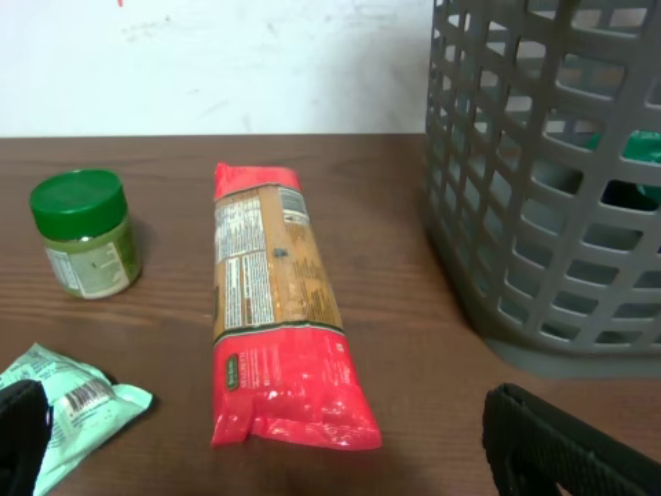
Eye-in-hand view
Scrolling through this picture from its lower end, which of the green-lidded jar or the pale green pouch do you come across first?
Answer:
The pale green pouch.
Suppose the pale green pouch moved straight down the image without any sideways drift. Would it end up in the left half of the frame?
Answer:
Yes.
